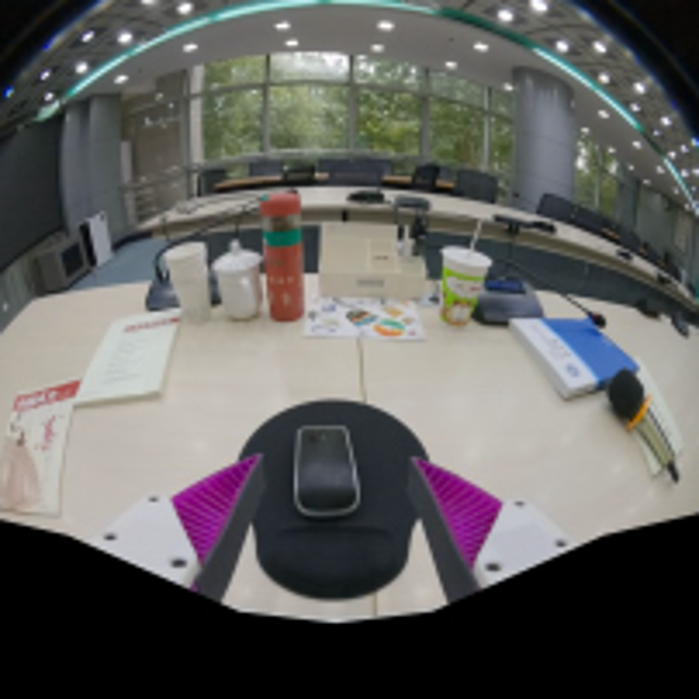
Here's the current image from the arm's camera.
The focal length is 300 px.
Query: What's the distance from my viewpoint to the point at 434,167? A rough figure will do.
Result: 2447 mm
Query: How far off is the point at 486,430 from the point at 434,167? A rough figure will do.
Result: 2864 mm
Query: What is the true 3D distance from the point at 410,205 to the point at 392,600? A rough figure will do.
Result: 1670 mm
Query: Does the point at 486,430 appear deeper in the image than the point at 410,205? Write 1 for yes and 0 for no.
Result: 0
Query: Which object has the greater depth, the point at 392,600 or the point at 344,275?
Result: the point at 344,275
Query: depth of the point at 351,354
A rough figure will do.
Result: 471 mm
Query: What's the camera's distance to the point at 140,209? A rough figure will do.
Result: 4013 mm
